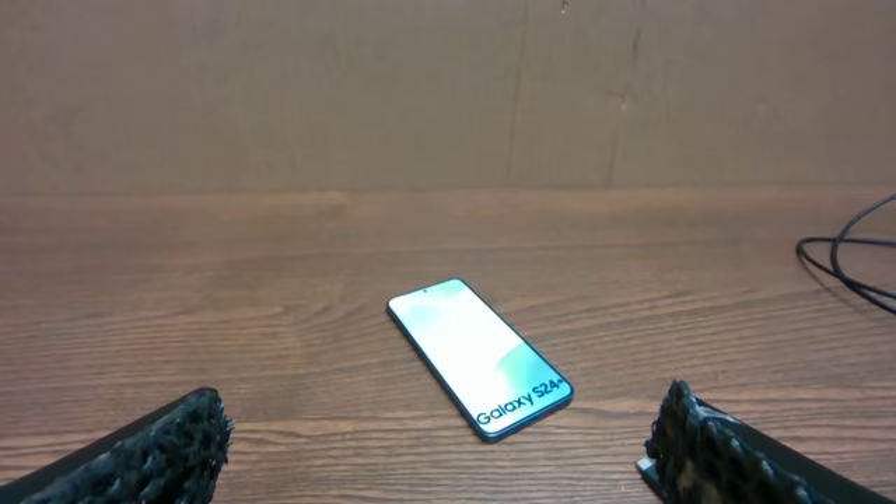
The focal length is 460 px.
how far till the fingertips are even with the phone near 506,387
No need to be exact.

0.17 meters

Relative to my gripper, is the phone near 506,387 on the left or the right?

right

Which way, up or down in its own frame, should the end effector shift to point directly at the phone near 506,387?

down

